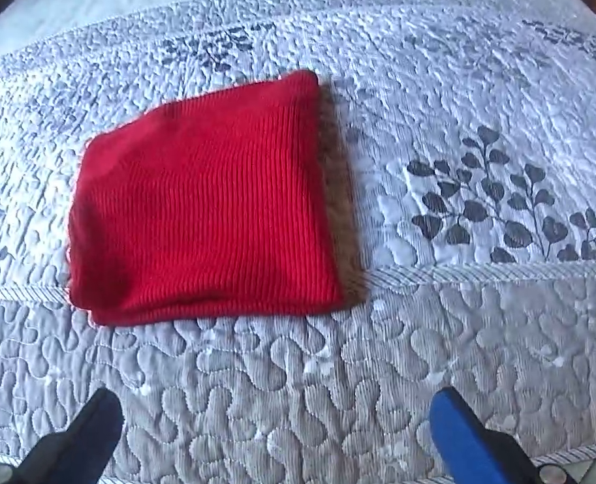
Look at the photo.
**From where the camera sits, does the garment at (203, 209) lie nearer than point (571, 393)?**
no

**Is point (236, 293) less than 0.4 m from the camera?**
yes

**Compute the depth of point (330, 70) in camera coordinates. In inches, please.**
18.8

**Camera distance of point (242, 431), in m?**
0.248

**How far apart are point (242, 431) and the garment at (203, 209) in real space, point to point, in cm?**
17.5

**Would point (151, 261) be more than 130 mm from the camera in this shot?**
yes

